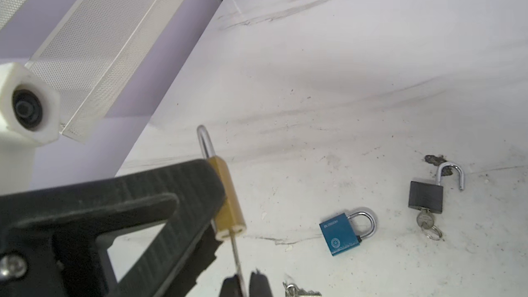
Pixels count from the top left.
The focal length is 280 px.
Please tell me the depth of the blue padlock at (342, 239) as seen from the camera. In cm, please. 32.9 cm
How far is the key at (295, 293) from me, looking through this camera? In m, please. 0.338 m
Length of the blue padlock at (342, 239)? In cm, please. 6.3 cm
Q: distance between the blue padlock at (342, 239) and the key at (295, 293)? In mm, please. 84 mm
